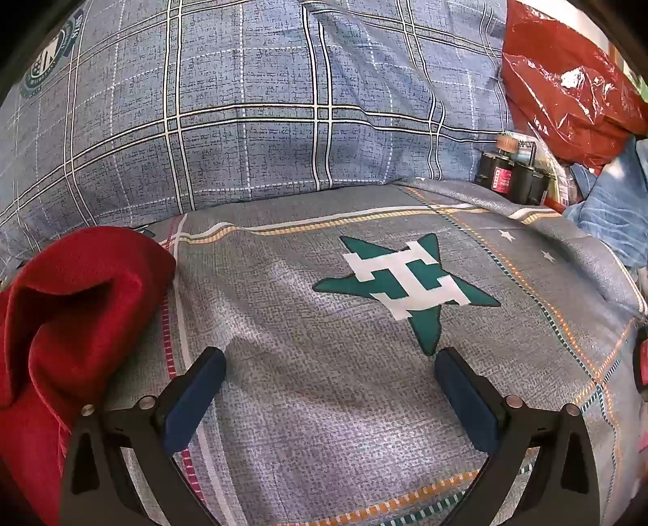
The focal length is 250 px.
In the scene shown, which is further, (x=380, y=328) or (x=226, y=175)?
(x=226, y=175)

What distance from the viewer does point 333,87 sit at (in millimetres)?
198

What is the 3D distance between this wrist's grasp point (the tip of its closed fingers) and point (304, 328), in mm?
17

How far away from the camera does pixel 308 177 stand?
247mm

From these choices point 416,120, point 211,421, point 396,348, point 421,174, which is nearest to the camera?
point 211,421

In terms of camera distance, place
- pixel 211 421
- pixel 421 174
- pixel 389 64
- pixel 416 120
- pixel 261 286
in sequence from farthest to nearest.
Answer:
pixel 421 174
pixel 416 120
pixel 389 64
pixel 261 286
pixel 211 421

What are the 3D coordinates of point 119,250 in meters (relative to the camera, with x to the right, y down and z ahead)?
(-0.108, -0.013, 0.095)

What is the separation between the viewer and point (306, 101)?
202 millimetres

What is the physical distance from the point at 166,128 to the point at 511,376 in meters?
0.340

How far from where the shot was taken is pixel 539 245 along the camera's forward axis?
0.168m

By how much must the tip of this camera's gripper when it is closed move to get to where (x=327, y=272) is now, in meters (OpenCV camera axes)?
(-0.002, -0.039, 0.022)

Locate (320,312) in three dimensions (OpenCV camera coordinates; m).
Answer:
(-0.004, 0.019, 0.130)

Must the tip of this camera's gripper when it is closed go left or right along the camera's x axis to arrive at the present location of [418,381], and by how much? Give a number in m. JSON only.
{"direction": "right", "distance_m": 0.040}

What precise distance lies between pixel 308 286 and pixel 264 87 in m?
0.200

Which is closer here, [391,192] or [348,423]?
[348,423]

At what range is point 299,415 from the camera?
0.301 feet

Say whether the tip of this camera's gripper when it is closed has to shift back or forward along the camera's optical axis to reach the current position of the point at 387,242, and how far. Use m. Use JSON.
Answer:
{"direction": "forward", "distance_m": 0.042}

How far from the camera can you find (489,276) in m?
0.144

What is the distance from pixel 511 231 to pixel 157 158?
1.165ft

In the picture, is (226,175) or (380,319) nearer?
(380,319)

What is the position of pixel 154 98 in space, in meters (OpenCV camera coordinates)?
(-0.179, -0.182, 0.160)

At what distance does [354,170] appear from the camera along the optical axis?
0.842ft

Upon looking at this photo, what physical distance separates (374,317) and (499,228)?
0.524 ft

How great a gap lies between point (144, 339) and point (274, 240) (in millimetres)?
111

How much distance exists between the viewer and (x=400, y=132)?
23.8cm

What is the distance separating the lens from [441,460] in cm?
7.3
